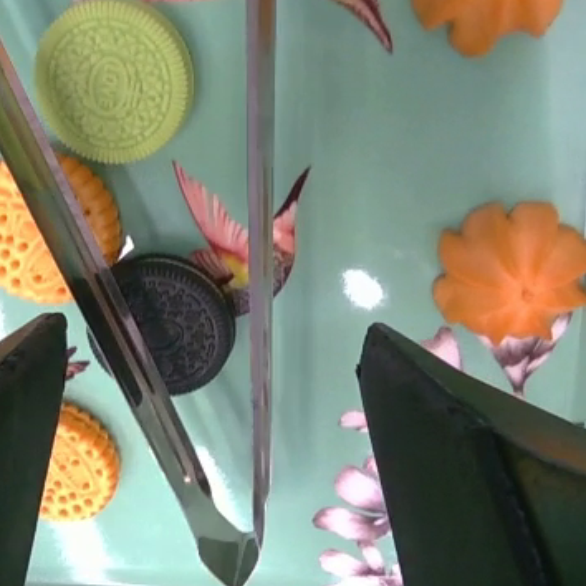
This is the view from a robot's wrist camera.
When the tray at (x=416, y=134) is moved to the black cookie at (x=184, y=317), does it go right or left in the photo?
left
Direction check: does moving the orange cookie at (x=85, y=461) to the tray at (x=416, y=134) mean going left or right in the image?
right
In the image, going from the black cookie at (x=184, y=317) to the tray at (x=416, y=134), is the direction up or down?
up
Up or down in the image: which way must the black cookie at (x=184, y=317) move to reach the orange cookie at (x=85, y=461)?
down
